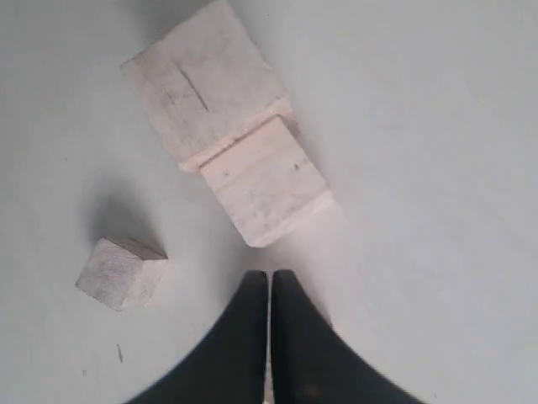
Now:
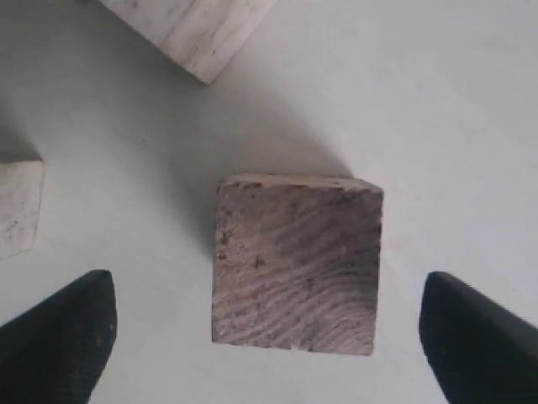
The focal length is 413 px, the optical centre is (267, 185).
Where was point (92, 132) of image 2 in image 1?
[196, 251]
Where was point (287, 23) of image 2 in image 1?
[313, 228]
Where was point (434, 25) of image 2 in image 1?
[389, 253]
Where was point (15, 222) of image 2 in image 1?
[145, 290]
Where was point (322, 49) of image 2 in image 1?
[327, 246]
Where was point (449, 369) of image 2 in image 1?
on the gripper
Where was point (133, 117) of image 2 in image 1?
[219, 250]
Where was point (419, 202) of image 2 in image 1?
[361, 349]
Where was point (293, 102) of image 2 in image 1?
[305, 269]
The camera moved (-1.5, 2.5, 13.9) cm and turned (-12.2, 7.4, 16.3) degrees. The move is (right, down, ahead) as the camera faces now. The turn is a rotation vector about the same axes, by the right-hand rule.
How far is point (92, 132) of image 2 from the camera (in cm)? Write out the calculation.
In image 1: (196, 251)
Lens distortion: small
Without the rotation = (196, 251) rotated by (12.2, -7.4, -16.3) degrees = (151, 189)
Parallax in x = 151 − 92 = 59 px
Pixels from centre = 151 − 267 = -116 px
Depth = (focal length × move right − pixels from centre × move ahead) ÷ parallax = (413 × (-1.5) − (-116) × 13.9) ÷ 59 = (-619.5 − (-1612.4)) ÷ 59 = 992.9 ÷ 59 = 16.8 cm
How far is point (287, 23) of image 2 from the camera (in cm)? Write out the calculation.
In image 1: (313, 228)
Lens distortion: small
Without the rotation = (313, 228) rotated by (12.2, -7.4, -16.3) degrees = (258, 134)
Parallax in y = 134 − 23 = 111 px
Pixels from centre = 134 − 185 = -51 px
Depth = (focal length × move down − pixels from centre × move ahead) ÷ parallax = (413 × 2.5 − (-51) × 13.9) ÷ 111 = (1032.5 − (-708.9)) ÷ 111 = 1741.4 ÷ 111 = 15.7 cm
